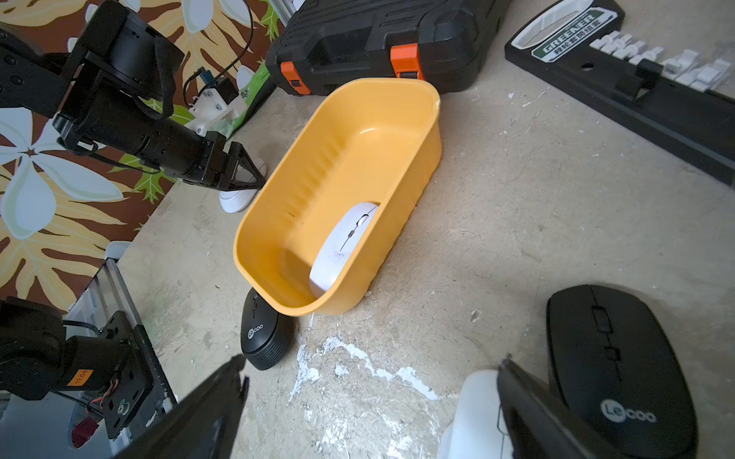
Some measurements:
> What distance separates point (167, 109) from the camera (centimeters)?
approximately 29cm
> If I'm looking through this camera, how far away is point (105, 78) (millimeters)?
approximately 249mm
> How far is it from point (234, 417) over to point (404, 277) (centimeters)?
approximately 18cm
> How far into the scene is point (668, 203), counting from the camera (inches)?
approximately 7in
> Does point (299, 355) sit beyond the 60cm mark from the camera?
no
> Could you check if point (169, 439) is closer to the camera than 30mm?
no
